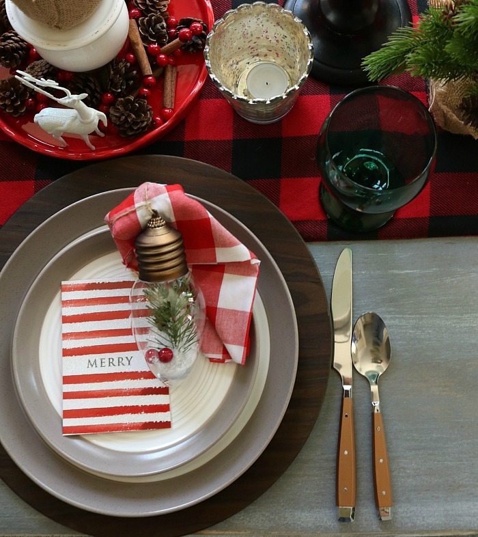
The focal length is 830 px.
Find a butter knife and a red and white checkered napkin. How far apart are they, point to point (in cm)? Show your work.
Butter knife: at (345, 375), depth ~ 70.9 cm
Red and white checkered napkin: at (203, 260), depth ~ 68.8 cm
Difference in the image plane ~ 15.6 cm
Depth difference = 70.9 - 68.8 = 2.1 cm
Straight-line distance = sqrt(difference in the image plane**2 + depth difference**2) = sqrt(15.6**2 + 2.1**2) = 15.7 cm
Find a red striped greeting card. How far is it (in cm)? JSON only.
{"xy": [105, 363], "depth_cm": 69.7}
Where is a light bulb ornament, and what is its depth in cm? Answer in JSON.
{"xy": [166, 304], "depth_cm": 68.6}
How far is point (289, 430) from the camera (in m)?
0.689
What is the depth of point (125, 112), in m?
0.725
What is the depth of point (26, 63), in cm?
75.1
